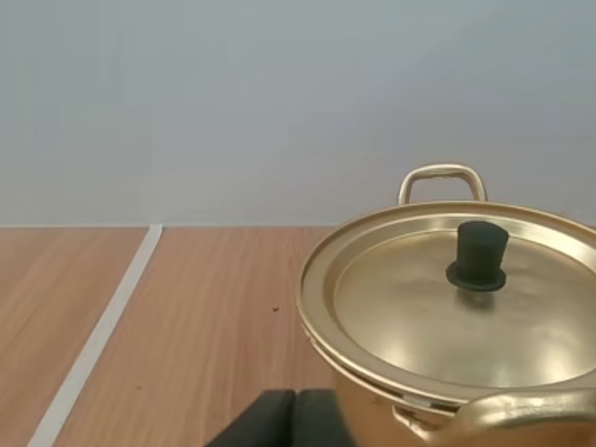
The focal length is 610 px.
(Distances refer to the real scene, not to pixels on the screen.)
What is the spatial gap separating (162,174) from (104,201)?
0.05m

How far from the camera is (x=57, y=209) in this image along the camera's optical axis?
0.51m

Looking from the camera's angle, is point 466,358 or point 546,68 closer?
point 466,358

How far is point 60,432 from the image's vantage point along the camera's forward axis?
308 millimetres

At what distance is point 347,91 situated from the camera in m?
0.45

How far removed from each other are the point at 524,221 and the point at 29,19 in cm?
35.0

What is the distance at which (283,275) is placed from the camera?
1.425 feet

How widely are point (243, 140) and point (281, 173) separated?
0.122 ft

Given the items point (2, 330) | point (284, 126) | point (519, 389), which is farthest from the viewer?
point (284, 126)

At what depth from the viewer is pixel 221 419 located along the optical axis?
1.013 feet

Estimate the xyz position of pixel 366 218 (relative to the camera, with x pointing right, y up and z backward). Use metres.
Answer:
(0.038, 0.002, -0.341)

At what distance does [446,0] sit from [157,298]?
0.907ft

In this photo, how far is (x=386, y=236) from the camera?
13.15 inches

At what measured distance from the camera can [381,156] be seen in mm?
466

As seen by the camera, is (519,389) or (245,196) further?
(245,196)

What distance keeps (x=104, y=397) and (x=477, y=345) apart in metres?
0.20

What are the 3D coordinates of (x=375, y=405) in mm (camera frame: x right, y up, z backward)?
(31, -73, -239)

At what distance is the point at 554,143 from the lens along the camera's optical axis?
450 millimetres

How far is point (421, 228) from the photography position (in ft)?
1.12

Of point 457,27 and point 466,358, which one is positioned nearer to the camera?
point 466,358

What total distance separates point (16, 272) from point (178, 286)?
119 mm

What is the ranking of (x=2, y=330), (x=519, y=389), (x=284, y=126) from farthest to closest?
(x=284, y=126), (x=2, y=330), (x=519, y=389)

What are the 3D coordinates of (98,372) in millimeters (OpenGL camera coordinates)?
(-111, -84, -349)
